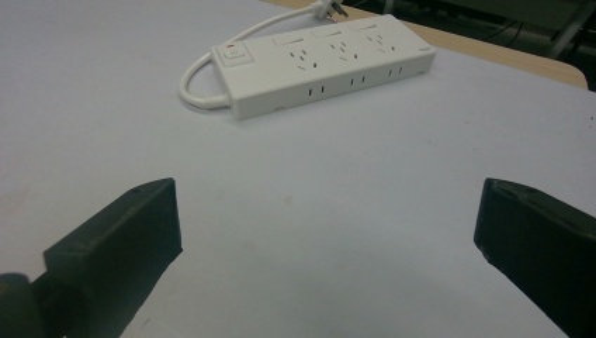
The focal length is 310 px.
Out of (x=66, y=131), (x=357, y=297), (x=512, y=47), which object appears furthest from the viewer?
(x=512, y=47)

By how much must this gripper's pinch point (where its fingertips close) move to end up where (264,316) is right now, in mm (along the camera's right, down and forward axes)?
(-27, 76, 58)

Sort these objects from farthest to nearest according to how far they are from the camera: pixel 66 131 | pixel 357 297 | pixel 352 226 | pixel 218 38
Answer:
pixel 218 38 > pixel 66 131 > pixel 352 226 > pixel 357 297

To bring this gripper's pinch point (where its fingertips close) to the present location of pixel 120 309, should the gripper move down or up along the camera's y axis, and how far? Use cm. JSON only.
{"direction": "down", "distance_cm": 2.4}

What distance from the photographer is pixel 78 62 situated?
0.310 metres

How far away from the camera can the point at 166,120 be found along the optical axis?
0.264 meters

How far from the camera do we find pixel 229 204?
0.215 m

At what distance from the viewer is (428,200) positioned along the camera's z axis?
0.225 m

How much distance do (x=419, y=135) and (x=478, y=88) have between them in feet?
0.354

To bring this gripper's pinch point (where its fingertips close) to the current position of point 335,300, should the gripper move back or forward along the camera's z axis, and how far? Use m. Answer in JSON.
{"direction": "forward", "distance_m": 0.066}

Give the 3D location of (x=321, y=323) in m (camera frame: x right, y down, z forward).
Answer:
(0.013, 0.086, 0.170)

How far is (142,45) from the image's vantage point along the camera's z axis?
335mm

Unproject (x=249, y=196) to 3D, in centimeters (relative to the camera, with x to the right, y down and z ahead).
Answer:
(-3.4, 2.0, 21.9)

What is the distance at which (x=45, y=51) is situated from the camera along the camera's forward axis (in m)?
0.320

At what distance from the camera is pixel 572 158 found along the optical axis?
10.19 inches

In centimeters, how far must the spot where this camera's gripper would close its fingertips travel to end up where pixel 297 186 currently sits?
11.5

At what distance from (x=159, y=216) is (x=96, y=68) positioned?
303mm

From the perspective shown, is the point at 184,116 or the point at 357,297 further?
the point at 184,116

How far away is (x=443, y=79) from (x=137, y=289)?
336mm

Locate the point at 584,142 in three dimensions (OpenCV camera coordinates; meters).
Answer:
(0.256, -0.023, 0.271)

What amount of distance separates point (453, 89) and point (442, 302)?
0.718 feet

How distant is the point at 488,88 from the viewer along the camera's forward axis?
31.4 centimetres

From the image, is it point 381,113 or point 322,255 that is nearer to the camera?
point 322,255

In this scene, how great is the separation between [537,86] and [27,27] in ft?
1.863

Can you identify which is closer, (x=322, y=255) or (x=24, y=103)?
(x=322, y=255)

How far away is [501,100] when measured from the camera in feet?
0.993

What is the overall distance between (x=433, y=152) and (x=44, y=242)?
0.940ft
